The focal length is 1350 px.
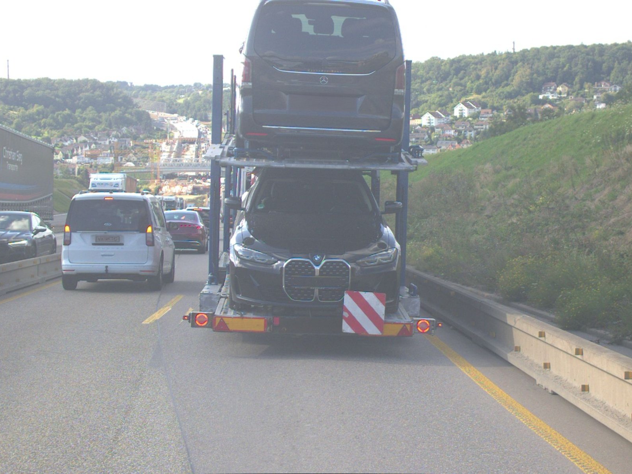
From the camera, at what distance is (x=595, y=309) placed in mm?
17592

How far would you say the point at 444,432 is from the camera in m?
9.55

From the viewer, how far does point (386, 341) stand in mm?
13609

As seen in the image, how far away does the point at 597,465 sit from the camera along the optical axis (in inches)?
329

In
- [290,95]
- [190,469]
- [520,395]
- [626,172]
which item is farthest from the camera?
[626,172]

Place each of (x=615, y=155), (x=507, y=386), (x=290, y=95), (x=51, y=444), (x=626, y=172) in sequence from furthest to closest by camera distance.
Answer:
(x=615, y=155) → (x=626, y=172) → (x=290, y=95) → (x=507, y=386) → (x=51, y=444)

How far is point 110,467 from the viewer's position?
8.13 m

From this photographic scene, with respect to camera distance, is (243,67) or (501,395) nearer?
(501,395)

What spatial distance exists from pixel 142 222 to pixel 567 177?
2843 centimetres

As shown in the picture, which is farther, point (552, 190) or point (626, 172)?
point (552, 190)

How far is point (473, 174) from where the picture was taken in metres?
70.7

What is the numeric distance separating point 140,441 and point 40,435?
0.76 m

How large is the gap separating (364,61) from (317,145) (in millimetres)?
1005

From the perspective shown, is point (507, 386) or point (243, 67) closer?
point (507, 386)

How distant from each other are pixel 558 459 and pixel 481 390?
343cm

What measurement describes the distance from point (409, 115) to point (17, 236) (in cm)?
1903

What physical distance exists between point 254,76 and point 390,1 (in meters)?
1.62

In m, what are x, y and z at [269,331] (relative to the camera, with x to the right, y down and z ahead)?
(-0.48, 0.96, 13.76)

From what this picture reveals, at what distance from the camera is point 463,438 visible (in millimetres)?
9289

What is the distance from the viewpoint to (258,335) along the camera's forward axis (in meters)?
13.8

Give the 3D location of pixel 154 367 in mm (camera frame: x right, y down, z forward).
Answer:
(-1566, 1265, 13141)

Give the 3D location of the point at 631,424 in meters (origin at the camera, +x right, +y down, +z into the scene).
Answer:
(2.15, 1.27, 9.23)

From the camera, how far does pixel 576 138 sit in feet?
193
